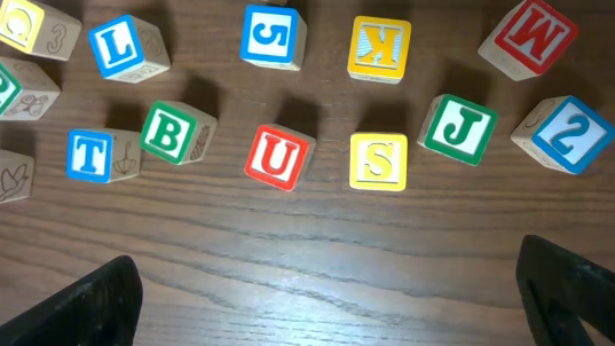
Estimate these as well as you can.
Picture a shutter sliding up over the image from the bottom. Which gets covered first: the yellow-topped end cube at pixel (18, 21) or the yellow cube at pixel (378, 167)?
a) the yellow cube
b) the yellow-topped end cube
a
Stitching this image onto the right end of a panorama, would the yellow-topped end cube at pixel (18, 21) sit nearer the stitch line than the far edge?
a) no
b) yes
b
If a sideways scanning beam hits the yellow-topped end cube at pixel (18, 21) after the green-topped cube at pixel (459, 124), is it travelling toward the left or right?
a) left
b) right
a
